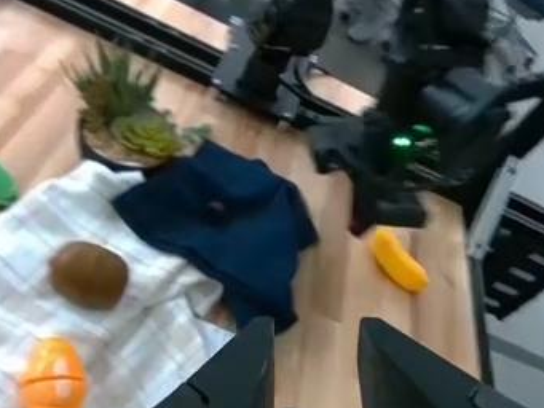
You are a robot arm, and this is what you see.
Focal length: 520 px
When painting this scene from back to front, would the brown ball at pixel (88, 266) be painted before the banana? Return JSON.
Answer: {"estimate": "no"}
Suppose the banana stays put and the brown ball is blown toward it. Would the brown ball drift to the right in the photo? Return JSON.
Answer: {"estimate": "yes"}
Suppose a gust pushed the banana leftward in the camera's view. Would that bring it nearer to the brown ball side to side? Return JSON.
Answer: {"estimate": "yes"}
